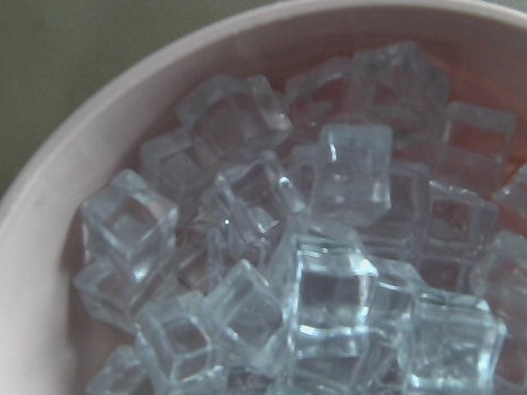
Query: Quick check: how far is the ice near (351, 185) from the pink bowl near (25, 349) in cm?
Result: 10.1 cm
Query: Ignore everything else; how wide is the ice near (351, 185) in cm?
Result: 2.1 cm
